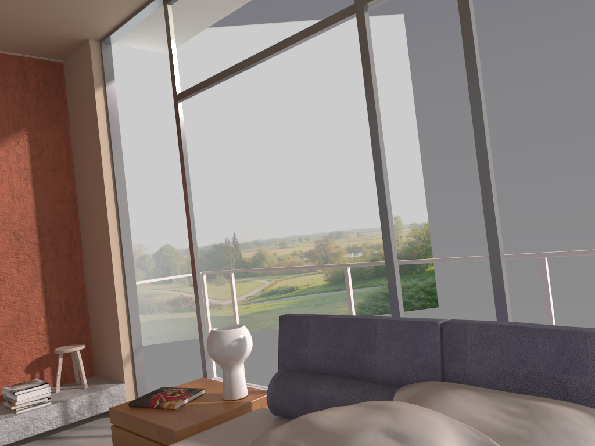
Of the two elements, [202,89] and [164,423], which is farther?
[202,89]

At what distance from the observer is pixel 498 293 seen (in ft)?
6.93

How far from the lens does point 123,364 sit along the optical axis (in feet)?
13.9

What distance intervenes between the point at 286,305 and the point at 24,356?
56.6 ft

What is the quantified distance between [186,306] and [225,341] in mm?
19137

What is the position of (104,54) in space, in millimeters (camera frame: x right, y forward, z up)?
(-1639, 4372, 1427)

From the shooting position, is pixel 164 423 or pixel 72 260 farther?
pixel 72 260

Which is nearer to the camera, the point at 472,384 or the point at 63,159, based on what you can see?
the point at 472,384

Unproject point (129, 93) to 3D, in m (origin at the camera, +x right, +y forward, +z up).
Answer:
(-6.86, 21.02, 5.30)

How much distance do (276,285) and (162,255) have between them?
4.78m

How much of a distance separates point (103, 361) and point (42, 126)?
2134mm

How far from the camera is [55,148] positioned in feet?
15.1

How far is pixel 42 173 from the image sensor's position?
4.51m

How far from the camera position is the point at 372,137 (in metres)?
2.47

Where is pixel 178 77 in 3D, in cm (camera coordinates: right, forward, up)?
(-86, 372, 105)

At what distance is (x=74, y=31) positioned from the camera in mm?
4144

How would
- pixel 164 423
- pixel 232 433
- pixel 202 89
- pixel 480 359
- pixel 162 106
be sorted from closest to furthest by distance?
pixel 480 359
pixel 232 433
pixel 164 423
pixel 202 89
pixel 162 106

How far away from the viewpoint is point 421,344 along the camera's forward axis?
1.85 metres

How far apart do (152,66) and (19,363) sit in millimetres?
18881

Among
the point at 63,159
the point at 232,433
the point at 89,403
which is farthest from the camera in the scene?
the point at 63,159

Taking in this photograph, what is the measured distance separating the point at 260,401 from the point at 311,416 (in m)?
0.93

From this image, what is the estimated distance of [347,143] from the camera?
71.4ft

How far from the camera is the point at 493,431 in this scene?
135 centimetres
